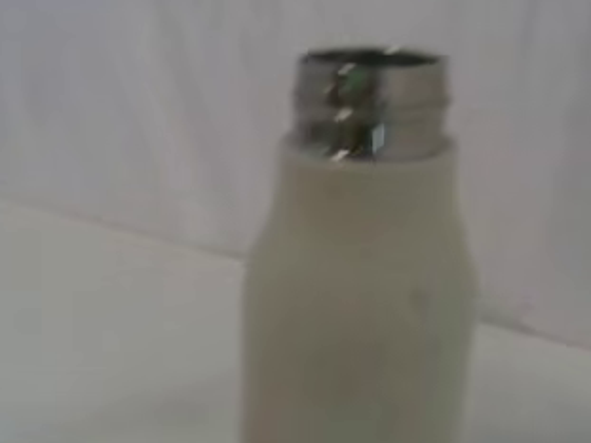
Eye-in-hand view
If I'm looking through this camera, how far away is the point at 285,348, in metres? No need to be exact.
The point at 285,348 sits 0.21m from the camera.
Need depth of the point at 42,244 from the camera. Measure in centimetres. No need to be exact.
The camera is separated from the point at 42,244 by 68cm.
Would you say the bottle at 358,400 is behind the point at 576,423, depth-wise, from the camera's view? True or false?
False
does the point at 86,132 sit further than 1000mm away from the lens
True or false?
False
